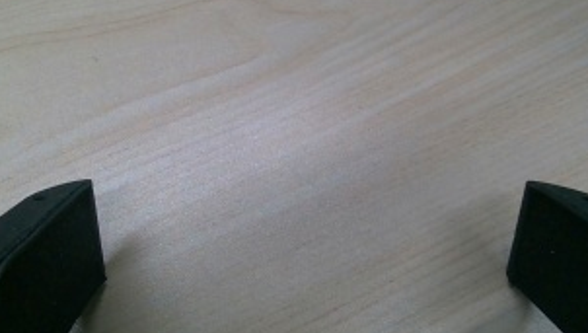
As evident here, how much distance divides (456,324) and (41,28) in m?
0.099

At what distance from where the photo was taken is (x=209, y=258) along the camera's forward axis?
0.067m

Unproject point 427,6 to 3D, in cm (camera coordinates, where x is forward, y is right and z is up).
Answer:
(9.9, 3.0, 3.6)

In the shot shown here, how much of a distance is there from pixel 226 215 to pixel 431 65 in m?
0.053

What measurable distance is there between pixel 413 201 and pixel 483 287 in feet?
0.057

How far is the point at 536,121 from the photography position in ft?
0.280

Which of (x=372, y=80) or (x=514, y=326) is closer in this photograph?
(x=514, y=326)

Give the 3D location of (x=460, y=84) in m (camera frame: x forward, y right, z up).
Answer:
(0.089, 0.034, 0.017)

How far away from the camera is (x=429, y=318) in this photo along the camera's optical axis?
66 millimetres

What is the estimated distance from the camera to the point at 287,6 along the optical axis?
9.6 cm

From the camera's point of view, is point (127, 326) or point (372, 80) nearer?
point (127, 326)

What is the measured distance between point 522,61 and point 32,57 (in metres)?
0.103

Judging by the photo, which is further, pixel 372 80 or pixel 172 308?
pixel 372 80

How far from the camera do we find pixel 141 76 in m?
0.084

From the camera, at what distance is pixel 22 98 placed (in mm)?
80

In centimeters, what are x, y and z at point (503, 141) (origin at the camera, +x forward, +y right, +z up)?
(8.3, 3.9, 0.5)

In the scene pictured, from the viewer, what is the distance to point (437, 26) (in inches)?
3.80

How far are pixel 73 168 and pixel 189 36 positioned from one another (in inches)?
1.47

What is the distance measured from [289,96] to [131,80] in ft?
0.105

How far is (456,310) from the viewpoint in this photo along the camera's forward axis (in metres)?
0.067

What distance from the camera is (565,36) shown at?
3.84 inches
